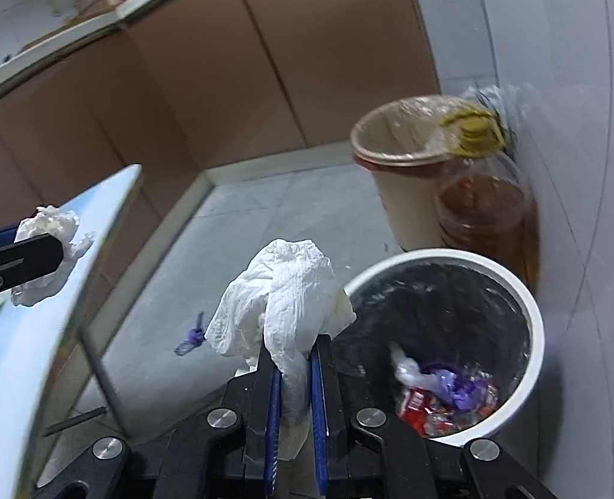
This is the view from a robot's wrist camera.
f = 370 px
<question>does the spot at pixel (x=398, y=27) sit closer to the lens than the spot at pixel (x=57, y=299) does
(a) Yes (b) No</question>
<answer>(b)</answer>
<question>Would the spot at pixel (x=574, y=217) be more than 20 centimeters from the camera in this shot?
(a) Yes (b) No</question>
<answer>(a)</answer>
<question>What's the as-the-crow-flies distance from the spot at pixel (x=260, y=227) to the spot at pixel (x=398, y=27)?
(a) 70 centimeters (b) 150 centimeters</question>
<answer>(a)</answer>
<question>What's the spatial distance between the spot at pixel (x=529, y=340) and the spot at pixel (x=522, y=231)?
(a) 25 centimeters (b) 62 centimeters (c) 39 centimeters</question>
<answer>(a)</answer>
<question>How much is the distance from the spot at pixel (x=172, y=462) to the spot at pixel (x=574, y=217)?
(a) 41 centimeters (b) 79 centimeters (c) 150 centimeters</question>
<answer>(a)</answer>
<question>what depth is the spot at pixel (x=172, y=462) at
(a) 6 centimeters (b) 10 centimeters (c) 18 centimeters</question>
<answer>(a)</answer>
